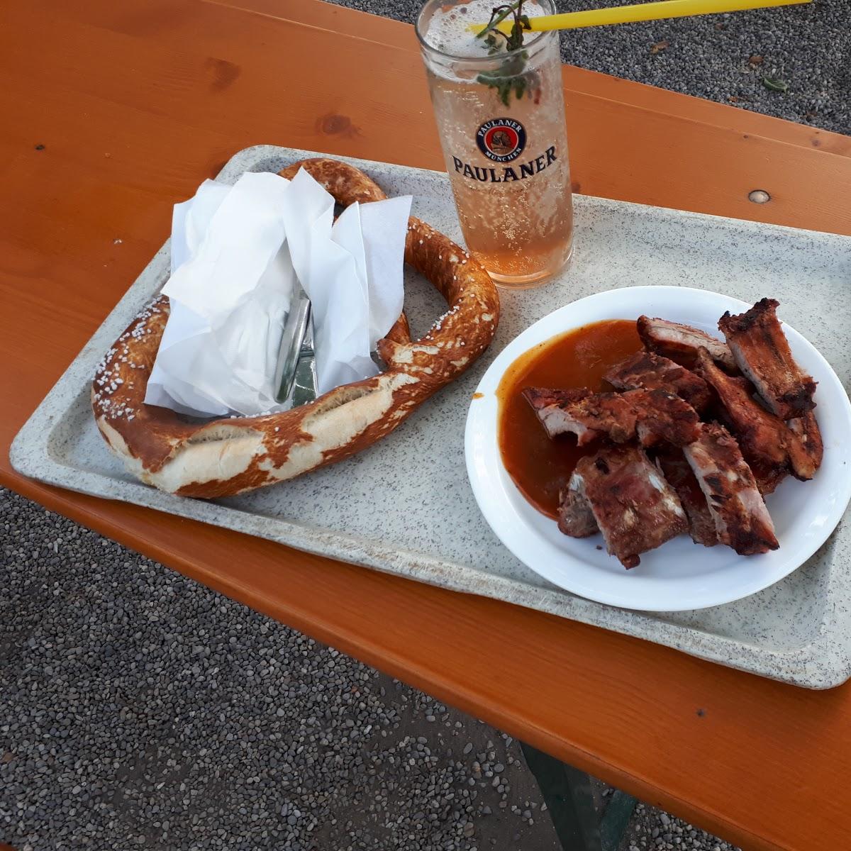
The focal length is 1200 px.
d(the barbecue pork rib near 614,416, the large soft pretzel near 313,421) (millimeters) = 183
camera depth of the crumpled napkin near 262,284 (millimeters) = 784
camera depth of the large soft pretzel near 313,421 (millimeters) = 727
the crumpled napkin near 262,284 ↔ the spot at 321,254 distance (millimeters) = 44
